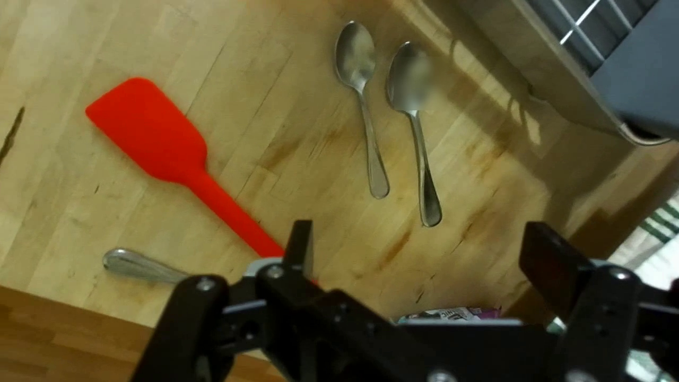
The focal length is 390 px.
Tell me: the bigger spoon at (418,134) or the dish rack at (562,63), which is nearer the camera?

The dish rack.

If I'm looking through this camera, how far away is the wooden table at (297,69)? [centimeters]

32.0 cm.

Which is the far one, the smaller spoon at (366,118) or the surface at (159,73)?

The smaller spoon at (366,118).

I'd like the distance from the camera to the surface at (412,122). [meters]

0.358 m.

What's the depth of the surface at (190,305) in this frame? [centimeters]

9.8 cm.

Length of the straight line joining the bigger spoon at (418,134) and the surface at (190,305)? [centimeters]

29.5 cm.

